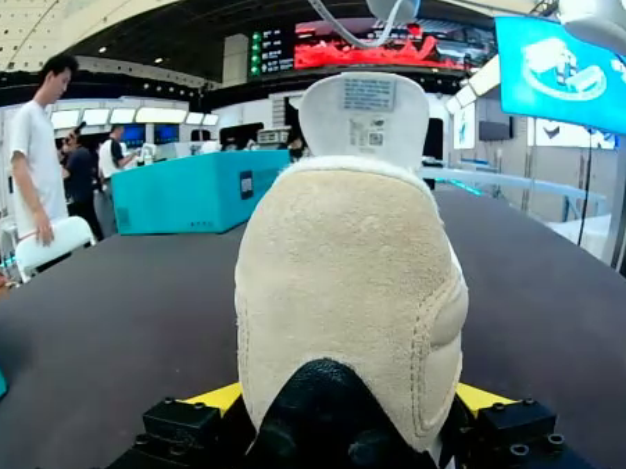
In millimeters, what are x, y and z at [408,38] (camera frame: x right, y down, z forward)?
(1901, -4457, 5218)

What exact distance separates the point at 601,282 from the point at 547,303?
0.144 metres

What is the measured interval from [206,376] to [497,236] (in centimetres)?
46.8

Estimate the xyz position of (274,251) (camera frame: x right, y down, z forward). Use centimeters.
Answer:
(-0.9, 0.4, 6.9)

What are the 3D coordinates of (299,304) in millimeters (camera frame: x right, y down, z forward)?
(-3, 16, 65)

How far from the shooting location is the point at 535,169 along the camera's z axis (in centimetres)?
359.7

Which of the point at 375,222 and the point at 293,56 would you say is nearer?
the point at 375,222

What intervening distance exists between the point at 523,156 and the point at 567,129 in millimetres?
1442

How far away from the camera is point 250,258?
0.239ft

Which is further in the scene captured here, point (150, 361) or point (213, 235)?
point (213, 235)

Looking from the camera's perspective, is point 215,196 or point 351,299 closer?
point 351,299

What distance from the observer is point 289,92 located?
6.484m

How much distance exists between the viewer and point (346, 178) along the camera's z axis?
6.8cm

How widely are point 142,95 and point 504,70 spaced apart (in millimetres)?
7445

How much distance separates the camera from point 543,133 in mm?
3253

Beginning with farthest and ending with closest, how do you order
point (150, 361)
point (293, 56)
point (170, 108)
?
point (170, 108) > point (293, 56) > point (150, 361)

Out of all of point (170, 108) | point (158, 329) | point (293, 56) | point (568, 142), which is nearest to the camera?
point (158, 329)

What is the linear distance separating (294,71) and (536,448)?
7.313 metres

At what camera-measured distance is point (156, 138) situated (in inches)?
249.65

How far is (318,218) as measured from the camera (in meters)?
0.067

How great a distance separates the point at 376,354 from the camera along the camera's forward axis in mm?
58

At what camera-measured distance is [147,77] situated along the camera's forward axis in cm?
573.0

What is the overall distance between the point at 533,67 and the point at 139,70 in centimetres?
765.8
